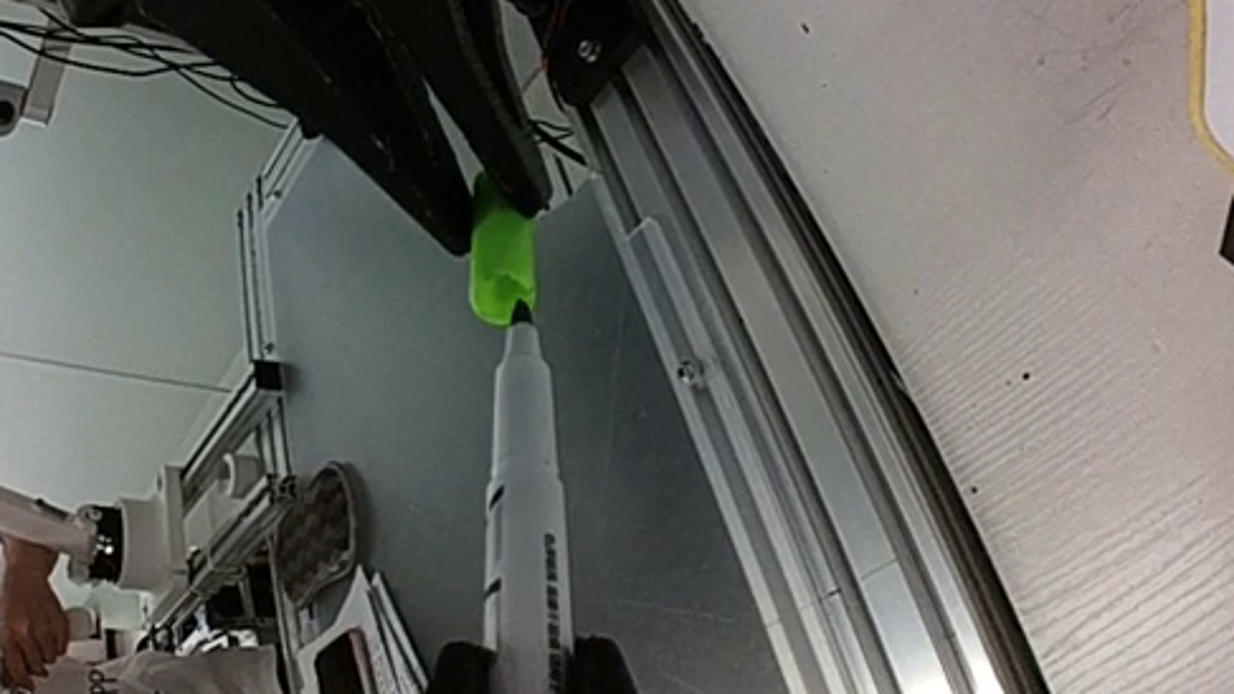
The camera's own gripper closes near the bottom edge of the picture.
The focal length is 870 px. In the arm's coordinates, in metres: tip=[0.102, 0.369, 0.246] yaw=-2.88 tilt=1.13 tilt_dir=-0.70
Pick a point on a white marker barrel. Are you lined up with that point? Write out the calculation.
White marker barrel: at (523, 510)
Where the gripper would land if it went straight down: (1107, 550)
Error right in the picture ≈ -0.003 m
Error up in the picture ≈ 0.019 m
Picture right, in the arm's axes = (cos(yaw), sin(yaw)) = (cos(-2.88), sin(-2.88)) = (-0.966, -0.259)
Picture up, in the arm's axes = (-sin(yaw), cos(yaw)) = (0.259, -0.966)
Move = error right × picture right + error up × picture up = -0.003 × (-0.966, -0.259) + 0.019 × (0.259, -0.966) = (0.008, -0.018) m
New position = tip + move = (0.102, 0.369) + (0.008, -0.018) = (0.110, 0.351) m
Distance to move = √(0.008² + (-0.018)²) = 0.01970 m
Lined up (within 0.02 m)? 0.01970 < 0.02, so yes
